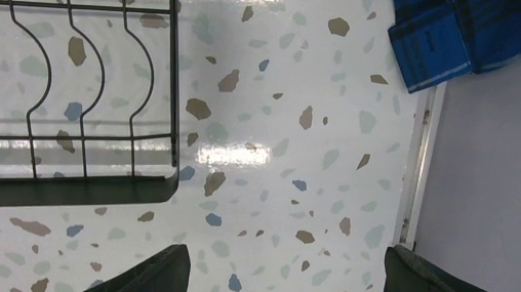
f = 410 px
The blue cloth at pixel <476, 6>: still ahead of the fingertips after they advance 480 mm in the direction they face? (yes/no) no
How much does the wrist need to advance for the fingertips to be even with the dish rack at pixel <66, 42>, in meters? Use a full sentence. Along the gripper's pointing direction, the dish rack at pixel <66, 42> lies ahead of the fingertips by 0.197 m.
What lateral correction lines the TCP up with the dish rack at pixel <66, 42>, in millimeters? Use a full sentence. In the left-right direction, the dish rack at pixel <66, 42> is displaced from the claw by 164 mm left.
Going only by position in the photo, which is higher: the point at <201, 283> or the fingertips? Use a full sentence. In the photo, the fingertips appear higher than the point at <201, 283>.
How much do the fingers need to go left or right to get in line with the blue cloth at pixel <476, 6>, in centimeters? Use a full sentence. The horizontal offset in the image from the tool tip to the blue cloth at pixel <476, 6> is 14.9 cm right.
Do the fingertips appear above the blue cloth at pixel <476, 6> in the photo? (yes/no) No.
